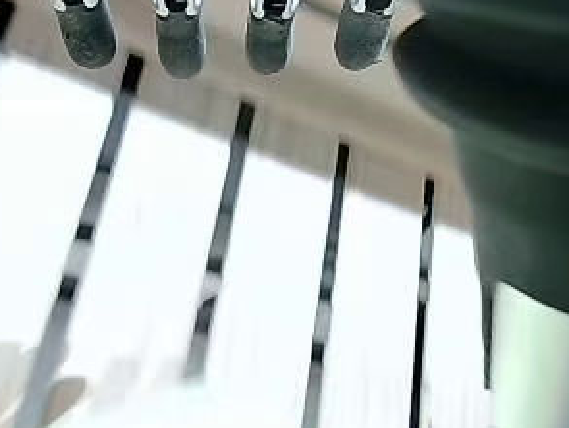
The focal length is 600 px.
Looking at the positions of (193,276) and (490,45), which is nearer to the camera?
(490,45)

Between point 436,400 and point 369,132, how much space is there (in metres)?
0.193

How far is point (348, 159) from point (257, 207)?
0.291 feet

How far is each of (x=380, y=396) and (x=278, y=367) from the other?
0.081 metres

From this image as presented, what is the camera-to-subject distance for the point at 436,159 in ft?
1.549

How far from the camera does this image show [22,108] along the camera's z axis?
1.026 ft

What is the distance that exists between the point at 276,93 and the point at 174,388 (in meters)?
0.203

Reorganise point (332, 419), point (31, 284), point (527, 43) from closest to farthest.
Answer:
point (527, 43)
point (31, 284)
point (332, 419)

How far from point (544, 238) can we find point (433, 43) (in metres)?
0.025

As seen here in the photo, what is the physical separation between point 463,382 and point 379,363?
0.252 feet

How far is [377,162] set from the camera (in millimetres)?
451

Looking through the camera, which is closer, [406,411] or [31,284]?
[31,284]

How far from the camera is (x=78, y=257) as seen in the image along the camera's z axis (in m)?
0.315

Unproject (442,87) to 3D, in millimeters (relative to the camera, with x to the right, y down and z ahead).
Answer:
(18, -14, 69)

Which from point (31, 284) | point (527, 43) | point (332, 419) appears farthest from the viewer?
point (332, 419)

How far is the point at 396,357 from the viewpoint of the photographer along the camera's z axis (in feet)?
1.392

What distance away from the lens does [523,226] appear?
7.2cm

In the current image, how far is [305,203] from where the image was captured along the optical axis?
406 millimetres

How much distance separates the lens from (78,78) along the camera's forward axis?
334 mm

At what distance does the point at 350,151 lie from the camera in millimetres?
439

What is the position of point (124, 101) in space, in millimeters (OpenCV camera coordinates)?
(-94, -66, 347)

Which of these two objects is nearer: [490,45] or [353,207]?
[490,45]

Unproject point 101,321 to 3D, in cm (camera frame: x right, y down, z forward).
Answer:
(-9.8, 5.7, 31.7)
